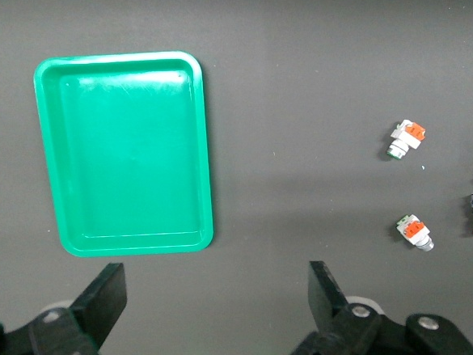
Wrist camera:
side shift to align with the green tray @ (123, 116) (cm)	left by 18.3
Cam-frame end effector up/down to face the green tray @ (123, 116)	up
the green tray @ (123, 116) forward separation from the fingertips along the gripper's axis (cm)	37.2
